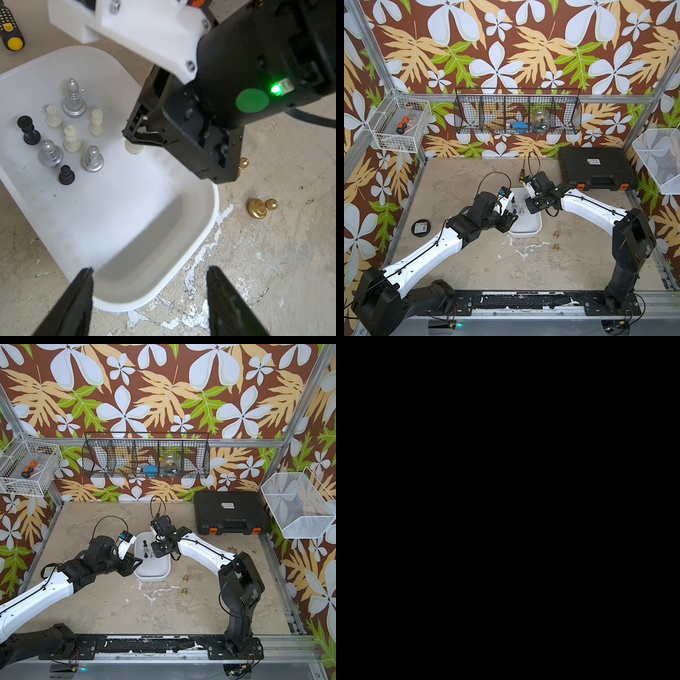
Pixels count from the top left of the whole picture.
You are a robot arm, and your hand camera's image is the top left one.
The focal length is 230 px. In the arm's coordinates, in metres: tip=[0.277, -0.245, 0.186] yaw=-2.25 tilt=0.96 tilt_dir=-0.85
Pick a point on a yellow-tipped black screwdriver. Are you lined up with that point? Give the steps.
Yellow-tipped black screwdriver: at (5, 22)
Spot straight below the gripper: (114, 277)
Offset right in the image ≈ -0.165 m
Offset up in the image ≈ 0.281 m
Image right, in the arm's axes = (cos(yaw), sin(yaw)) = (cos(-2.25), sin(-2.25)) = (-0.628, -0.778)
Image up, in the arm's axes = (-sin(yaw), cos(yaw)) = (0.778, -0.628)
Move = offset right × image right + offset up × image up = -0.165 × (-0.628, -0.778) + 0.281 × (0.778, -0.628) = (0.322, -0.048) m
New position = tip + move = (0.277, -0.245) + (0.322, -0.048) = (0.599, -0.293) m
Distance to move = √(0.322² + (-0.048)²) = 0.326 m
Lined up (within 0.02 m)? 0.326 ≥ 0.02, so no
